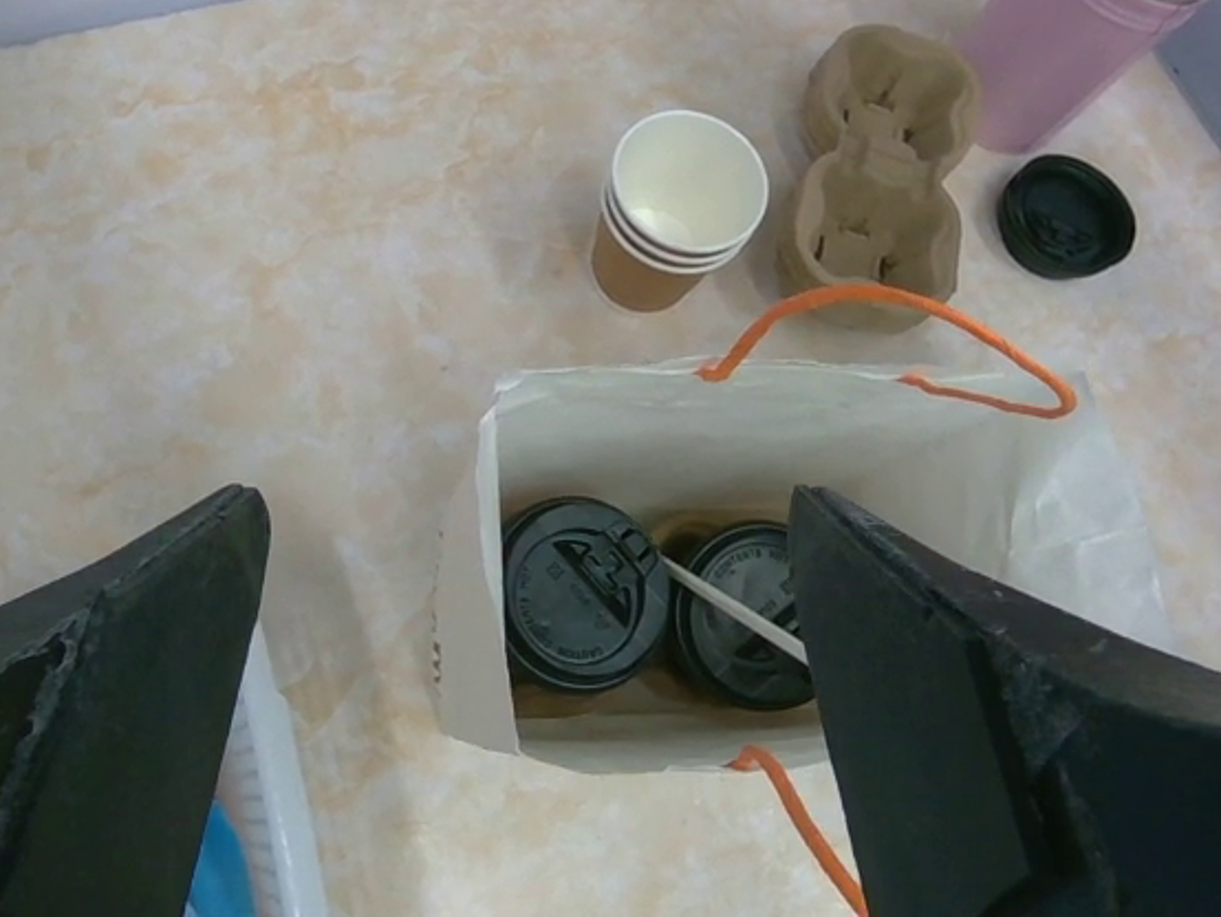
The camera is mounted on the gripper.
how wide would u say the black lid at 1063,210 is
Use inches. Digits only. 3.6
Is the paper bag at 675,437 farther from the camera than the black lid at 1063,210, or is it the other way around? black lid
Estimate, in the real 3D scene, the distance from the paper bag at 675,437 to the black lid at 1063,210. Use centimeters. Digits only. 46.1
